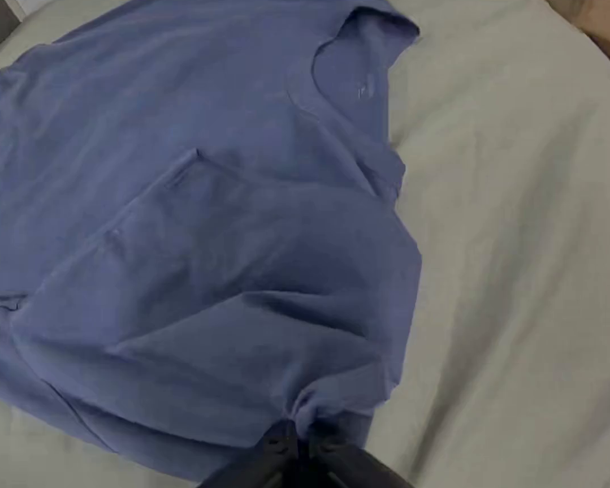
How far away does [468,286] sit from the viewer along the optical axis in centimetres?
14.2

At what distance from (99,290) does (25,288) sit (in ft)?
0.233

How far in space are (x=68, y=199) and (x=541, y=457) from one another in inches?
11.76

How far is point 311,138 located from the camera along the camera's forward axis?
0.534 ft

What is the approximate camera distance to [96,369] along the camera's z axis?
12.4cm

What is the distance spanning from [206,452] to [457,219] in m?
0.166

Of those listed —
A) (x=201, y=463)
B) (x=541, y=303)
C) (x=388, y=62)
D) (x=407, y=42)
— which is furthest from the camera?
(x=407, y=42)

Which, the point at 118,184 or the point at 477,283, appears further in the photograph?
the point at 118,184

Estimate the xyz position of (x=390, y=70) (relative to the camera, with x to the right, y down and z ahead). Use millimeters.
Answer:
(62, -129, 213)

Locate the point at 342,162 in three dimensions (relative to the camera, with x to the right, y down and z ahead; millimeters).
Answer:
(18, -41, 157)

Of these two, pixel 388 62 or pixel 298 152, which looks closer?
pixel 298 152

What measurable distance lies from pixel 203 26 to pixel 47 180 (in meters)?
0.164

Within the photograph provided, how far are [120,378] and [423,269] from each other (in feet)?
0.500

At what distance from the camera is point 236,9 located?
220 mm

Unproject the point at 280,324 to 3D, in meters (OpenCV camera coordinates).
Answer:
(-0.010, 0.032, 0.124)

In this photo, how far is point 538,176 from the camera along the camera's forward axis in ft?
0.553

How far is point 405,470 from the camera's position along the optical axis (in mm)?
109

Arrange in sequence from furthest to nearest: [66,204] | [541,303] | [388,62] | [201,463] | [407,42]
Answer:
[407,42]
[388,62]
[66,204]
[541,303]
[201,463]

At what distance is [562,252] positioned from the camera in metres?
0.146

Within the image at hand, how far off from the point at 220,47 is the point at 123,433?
247 mm

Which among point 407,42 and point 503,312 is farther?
point 407,42

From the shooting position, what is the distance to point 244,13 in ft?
0.712

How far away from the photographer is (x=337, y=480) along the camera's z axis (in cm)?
6.7
